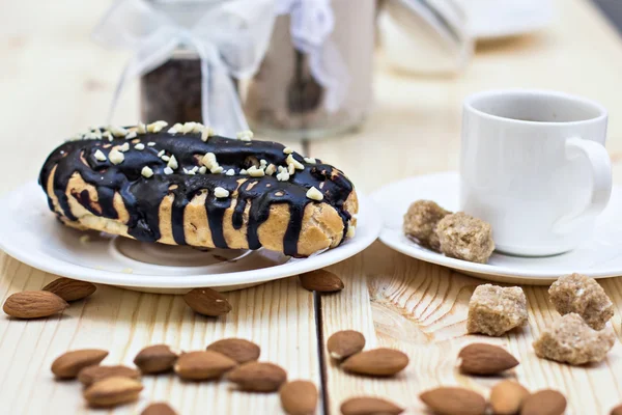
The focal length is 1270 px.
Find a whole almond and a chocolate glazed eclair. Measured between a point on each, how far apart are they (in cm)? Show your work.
Whole almond: at (376, 362), depth: about 42.0 cm
Chocolate glazed eclair: at (198, 190), depth: about 47.1 cm
Offset in the image plane: about 8.6 cm
Depth offset = 47.1 - 42.0 = 5.1 cm
Total distance = sqrt(offset in the image plane^2 + depth offset^2) = sqrt(8.6^2 + 5.1^2) = 10.0 cm
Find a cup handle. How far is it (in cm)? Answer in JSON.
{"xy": [597, 180], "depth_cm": 47.5}
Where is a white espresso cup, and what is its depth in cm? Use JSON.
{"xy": [535, 168], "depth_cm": 48.8}
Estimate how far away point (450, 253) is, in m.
0.487
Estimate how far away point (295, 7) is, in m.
0.653
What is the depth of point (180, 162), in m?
0.486
